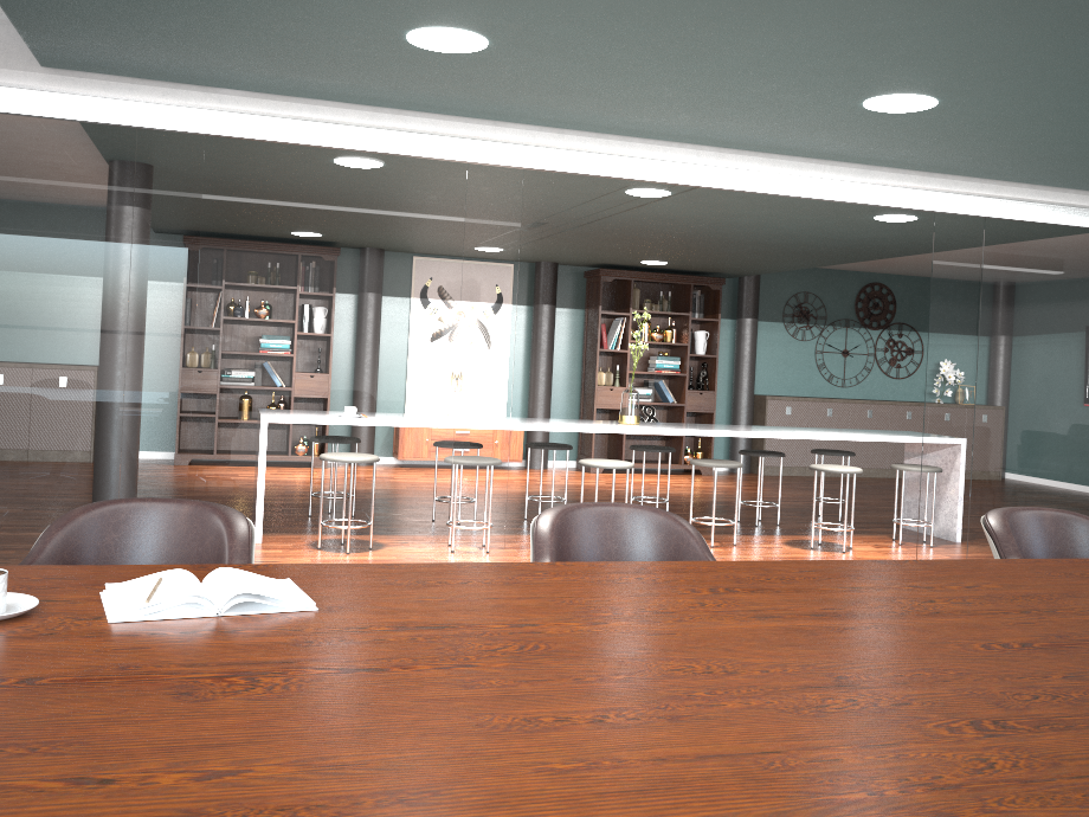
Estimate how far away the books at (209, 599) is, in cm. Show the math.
Endpoints: (100, 599), (299, 586)
Real span ≈ 29.4 cm
Apparent span = √((299 − 100)² + (599 − 586)²) = 199 px
Focal length ≈ 1050 px
Depth = focal length × real span ÷ apparent span = 1050 × 29.4 ÷ 199 = 155.1 cm
